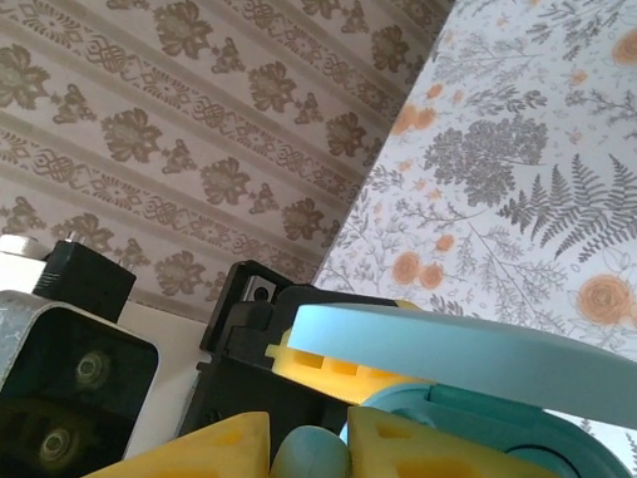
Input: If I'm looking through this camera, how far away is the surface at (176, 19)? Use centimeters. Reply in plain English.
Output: The surface at (176, 19) sits 57.8 cm from the camera.
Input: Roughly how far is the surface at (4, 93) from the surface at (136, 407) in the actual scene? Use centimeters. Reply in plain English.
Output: distance from the surface at (4, 93) to the surface at (136, 407) is roughly 52.7 cm
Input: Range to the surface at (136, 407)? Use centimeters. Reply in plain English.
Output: In camera coordinates, the surface at (136, 407) has a depth of 12.4 cm.
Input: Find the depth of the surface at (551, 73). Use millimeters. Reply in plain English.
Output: The distance between the lens and the surface at (551, 73) is 514 mm.
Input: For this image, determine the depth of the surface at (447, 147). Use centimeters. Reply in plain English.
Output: Relative to the camera, the surface at (447, 147) sits at a depth of 59.0 cm.
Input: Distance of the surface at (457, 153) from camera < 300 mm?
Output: nope
